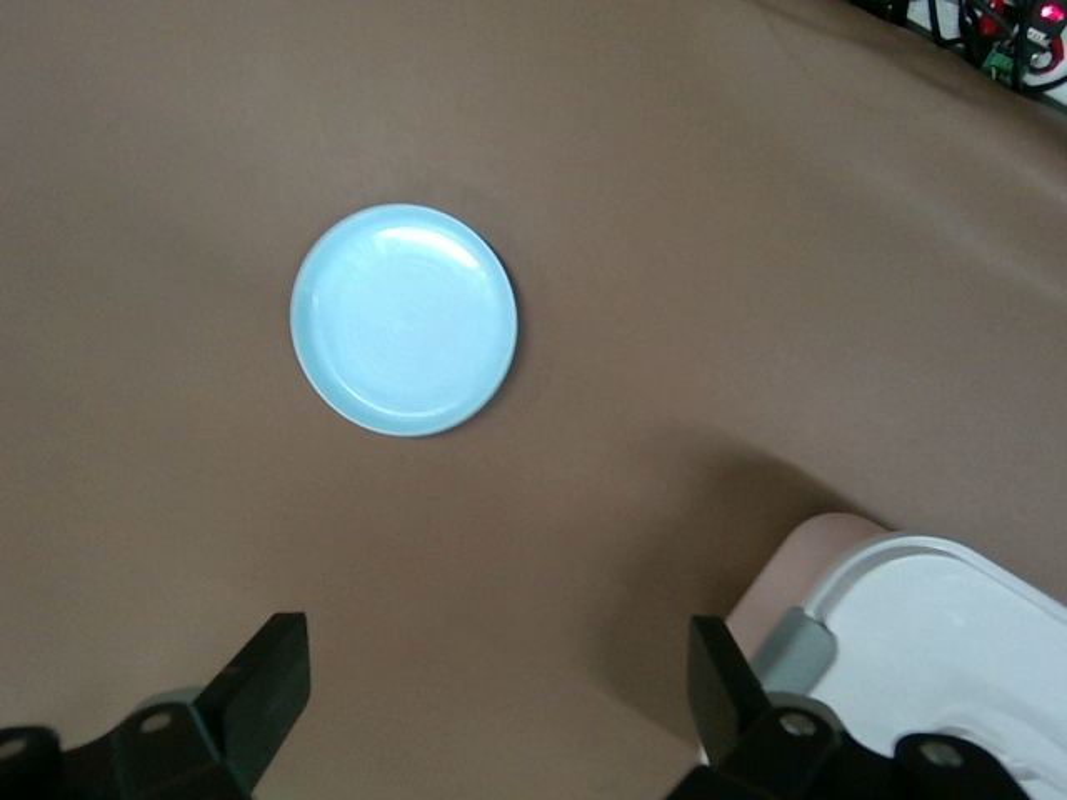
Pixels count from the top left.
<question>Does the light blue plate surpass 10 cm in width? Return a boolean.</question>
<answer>True</answer>
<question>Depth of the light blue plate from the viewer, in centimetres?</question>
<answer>Roughly 53.3 cm.</answer>
